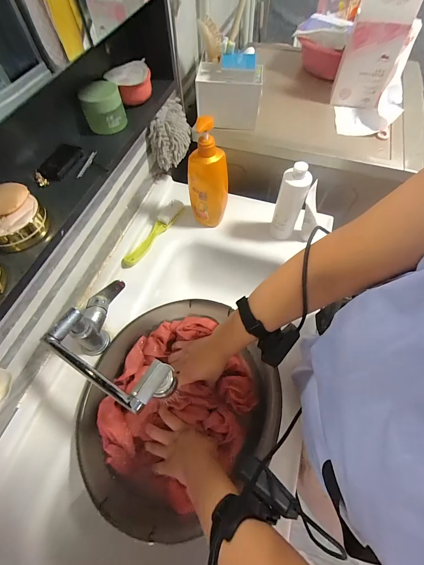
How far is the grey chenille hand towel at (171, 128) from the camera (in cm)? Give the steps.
Opposite edges: (169, 97), (168, 172)
True span: about 19.2 cm
Apparent span = sqrt((169 - 168)^2 + (172 - 97)^2) = 75 px
Focal length: about 260 px
Depth = focal length * true span / apparent span = 260 * 19.2 / 75 = 66.6 cm
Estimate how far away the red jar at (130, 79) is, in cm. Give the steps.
Opposite edges: (121, 65), (142, 104)
True span: about 7.6 cm
Apparent span = sqrt((142 - 121)^2 + (104 - 65)^2) = 44 px
Depth = focal length * true span / apparent span = 260 * 7.6 / 44 = 44.9 cm
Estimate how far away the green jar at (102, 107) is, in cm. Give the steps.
Opposite edges: (94, 81), (111, 134)
True span: about 9.0 cm
Apparent span = sqrt((111 - 94)^2 + (134 - 81)^2) = 56 px
Depth = focal length * true span / apparent span = 260 * 9.0 / 56 = 41.8 cm
